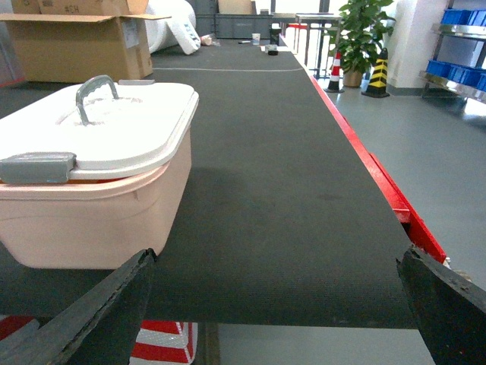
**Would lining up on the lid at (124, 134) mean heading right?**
nope

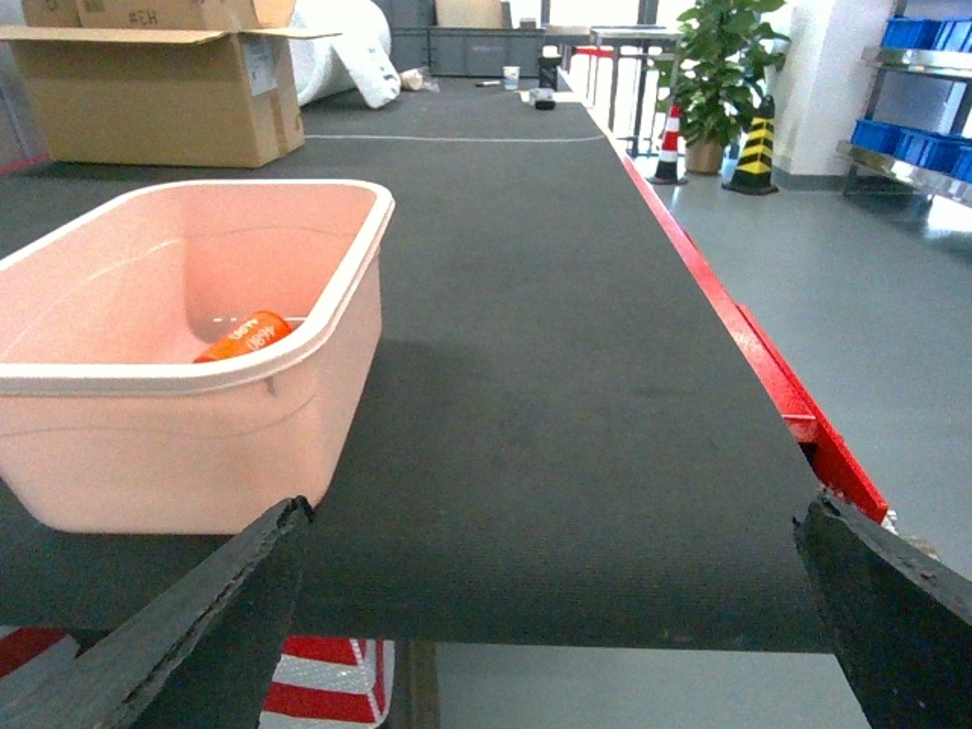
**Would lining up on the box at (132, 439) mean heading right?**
nope

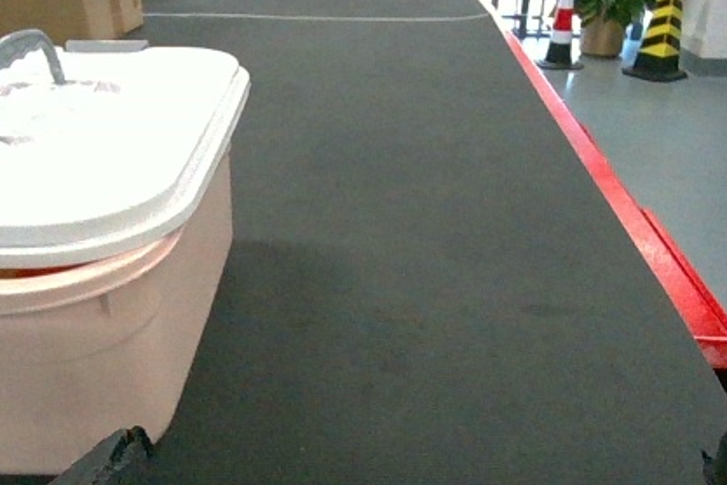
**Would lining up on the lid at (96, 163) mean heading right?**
nope

